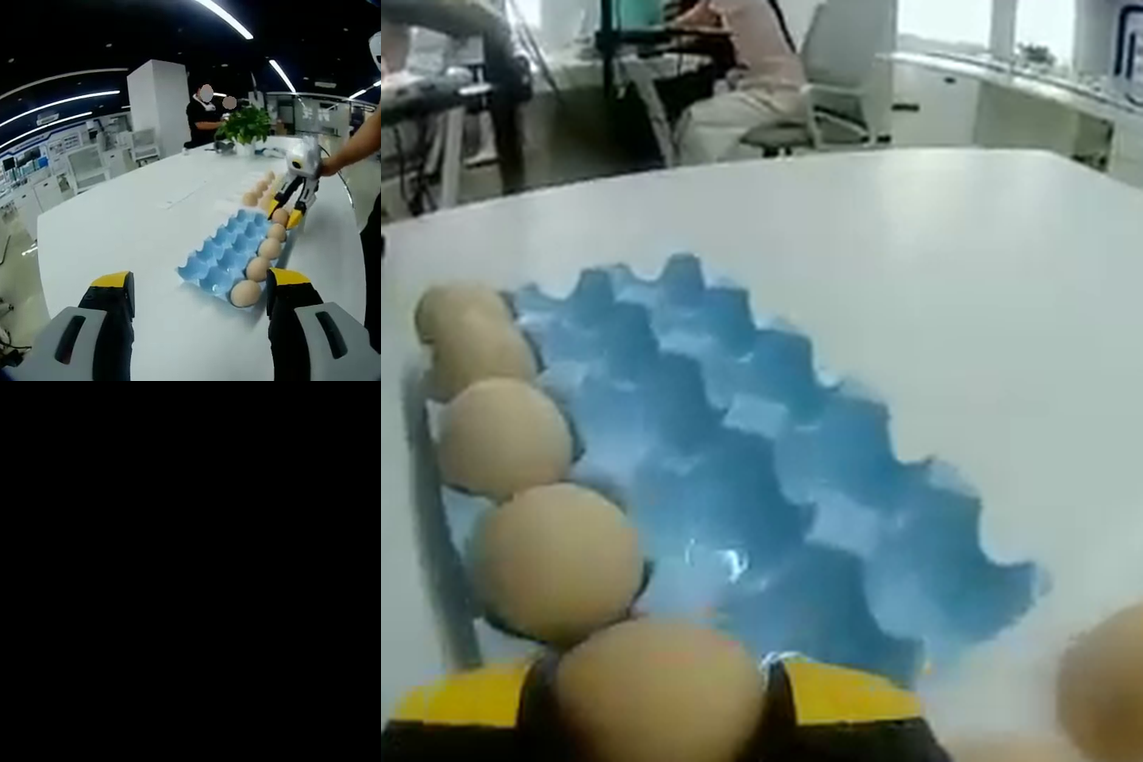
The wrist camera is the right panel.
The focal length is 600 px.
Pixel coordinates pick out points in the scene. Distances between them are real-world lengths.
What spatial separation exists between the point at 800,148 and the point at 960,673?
206.7 cm

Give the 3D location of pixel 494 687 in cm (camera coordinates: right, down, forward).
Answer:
(-4.3, 5.2, 8.3)

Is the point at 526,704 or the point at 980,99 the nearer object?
the point at 526,704

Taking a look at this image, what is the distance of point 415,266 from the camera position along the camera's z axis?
356mm

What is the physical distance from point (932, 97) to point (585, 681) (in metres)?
3.318

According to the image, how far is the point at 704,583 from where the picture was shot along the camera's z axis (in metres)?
0.143

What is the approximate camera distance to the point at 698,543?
6.36 inches

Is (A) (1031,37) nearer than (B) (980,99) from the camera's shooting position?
No

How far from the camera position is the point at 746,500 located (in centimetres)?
17.3

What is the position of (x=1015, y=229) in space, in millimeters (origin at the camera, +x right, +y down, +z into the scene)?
(234, -135, 496)

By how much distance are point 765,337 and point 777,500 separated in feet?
0.295

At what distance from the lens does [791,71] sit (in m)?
1.991

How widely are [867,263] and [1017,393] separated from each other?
0.152 meters

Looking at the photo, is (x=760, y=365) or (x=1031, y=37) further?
(x=1031, y=37)

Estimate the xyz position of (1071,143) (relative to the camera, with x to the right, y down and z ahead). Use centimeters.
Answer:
(200.5, -146.7, 317.2)

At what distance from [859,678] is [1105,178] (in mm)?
947

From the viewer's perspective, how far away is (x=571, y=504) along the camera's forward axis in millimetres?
133

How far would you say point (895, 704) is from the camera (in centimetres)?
8.6

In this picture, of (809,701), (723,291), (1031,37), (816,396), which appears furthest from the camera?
(1031,37)

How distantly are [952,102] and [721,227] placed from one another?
112.91 inches

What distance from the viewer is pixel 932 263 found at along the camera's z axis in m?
0.404

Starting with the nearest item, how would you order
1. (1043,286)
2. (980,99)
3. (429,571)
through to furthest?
1. (429,571)
2. (1043,286)
3. (980,99)

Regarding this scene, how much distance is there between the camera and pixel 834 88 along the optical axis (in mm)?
1921
